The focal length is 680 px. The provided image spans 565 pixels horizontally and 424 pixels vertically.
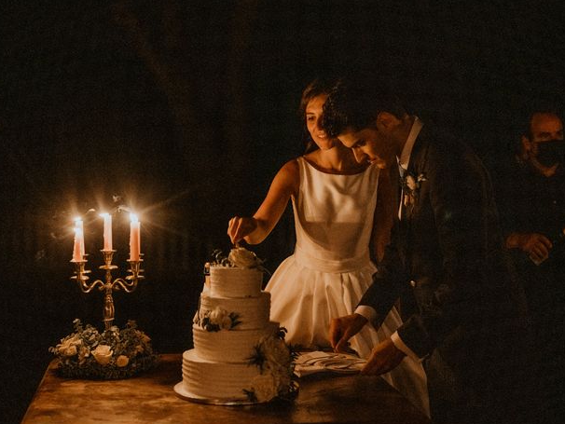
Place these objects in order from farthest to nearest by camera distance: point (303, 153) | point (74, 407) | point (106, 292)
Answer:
point (303, 153), point (106, 292), point (74, 407)

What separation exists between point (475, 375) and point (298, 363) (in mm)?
717

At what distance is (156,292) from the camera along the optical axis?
415 centimetres

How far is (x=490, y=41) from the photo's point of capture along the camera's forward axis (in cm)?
371

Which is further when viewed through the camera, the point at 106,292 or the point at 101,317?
the point at 101,317

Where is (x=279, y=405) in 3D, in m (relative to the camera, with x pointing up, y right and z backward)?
(-0.67, -0.01, -2.37)

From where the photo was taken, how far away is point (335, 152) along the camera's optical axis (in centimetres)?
362

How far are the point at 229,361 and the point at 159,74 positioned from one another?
207 cm

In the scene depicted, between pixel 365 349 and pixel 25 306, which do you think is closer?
pixel 365 349

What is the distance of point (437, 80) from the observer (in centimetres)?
375

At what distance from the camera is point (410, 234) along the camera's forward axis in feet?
9.31

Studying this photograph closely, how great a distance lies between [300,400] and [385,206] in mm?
1426

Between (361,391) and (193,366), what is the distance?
0.62 m

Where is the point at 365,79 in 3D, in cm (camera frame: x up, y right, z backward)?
(61, 38, -317)

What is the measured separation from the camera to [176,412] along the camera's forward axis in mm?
2284

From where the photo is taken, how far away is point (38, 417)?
7.25 feet

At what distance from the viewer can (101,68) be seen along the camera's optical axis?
3980 mm

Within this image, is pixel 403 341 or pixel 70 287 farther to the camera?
pixel 70 287

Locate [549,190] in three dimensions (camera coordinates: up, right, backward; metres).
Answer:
(0.11, 1.38, -3.52)

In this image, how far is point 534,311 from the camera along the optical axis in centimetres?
355

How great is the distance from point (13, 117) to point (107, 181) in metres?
0.64

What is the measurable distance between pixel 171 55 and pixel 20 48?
0.86 metres

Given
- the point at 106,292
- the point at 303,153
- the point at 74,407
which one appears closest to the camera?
the point at 74,407
